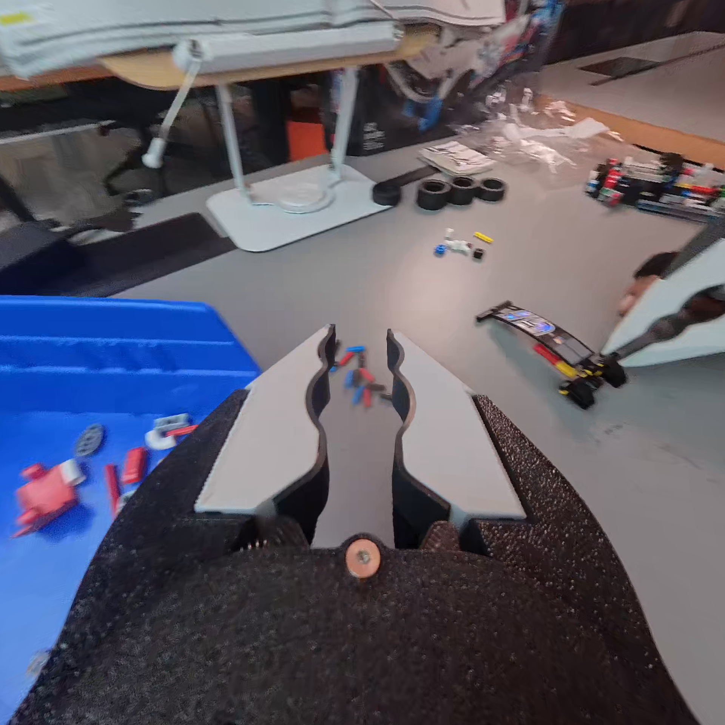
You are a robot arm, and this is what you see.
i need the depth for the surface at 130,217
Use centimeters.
Roughly 40.2 centimetres.

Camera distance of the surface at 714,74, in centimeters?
I'd say 71.4 centimetres.

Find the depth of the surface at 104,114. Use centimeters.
121.6 centimetres from the camera.

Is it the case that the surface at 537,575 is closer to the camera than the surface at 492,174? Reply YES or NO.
YES

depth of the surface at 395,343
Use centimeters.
That's 12.2 centimetres.

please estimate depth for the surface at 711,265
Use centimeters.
Somewhere near 21.0 centimetres.

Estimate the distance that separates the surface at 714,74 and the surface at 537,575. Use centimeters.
It comes to 125.6 centimetres.

